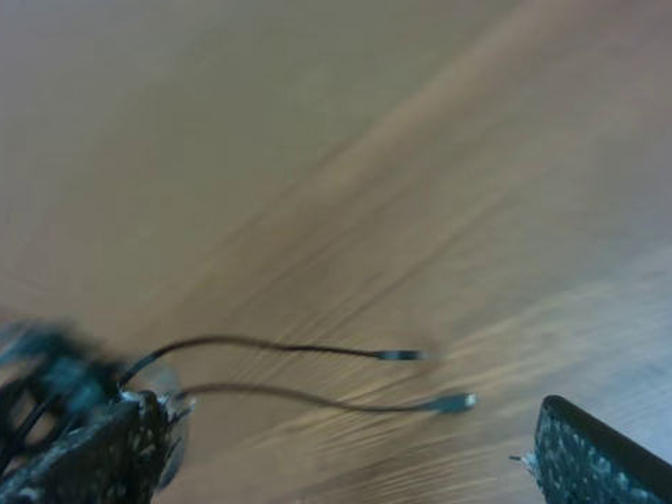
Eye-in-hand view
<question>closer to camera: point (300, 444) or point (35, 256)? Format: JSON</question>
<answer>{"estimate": "point (300, 444)"}</answer>
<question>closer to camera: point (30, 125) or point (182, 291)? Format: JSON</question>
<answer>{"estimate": "point (30, 125)"}</answer>
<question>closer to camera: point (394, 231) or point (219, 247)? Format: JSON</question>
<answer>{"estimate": "point (394, 231)"}</answer>
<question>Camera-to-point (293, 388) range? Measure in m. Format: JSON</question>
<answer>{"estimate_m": 0.525}</answer>
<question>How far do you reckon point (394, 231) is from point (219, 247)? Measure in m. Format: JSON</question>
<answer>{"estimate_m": 0.418}</answer>
